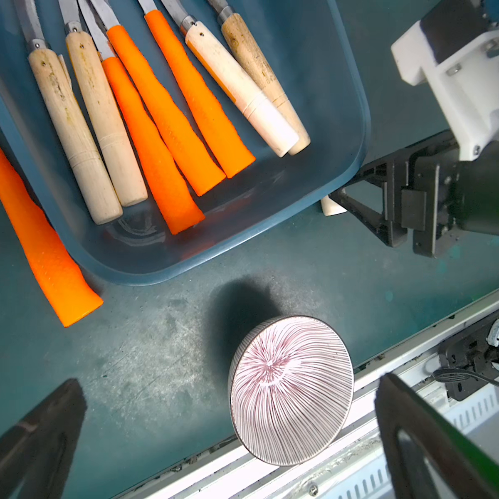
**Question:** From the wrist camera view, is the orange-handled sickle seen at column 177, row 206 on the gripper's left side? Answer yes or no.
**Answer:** Yes.

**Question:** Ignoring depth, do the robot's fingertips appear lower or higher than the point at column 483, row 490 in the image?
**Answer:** Higher.

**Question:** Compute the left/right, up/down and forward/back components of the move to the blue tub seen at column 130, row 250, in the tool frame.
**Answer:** Left: 74 millimetres, down: 21 millimetres, forward: 141 millimetres.

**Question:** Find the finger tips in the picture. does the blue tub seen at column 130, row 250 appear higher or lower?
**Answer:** Higher.

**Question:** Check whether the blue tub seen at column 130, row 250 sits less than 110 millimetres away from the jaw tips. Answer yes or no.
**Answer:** No.

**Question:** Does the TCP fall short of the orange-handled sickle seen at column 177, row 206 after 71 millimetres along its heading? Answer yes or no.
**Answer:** Yes.

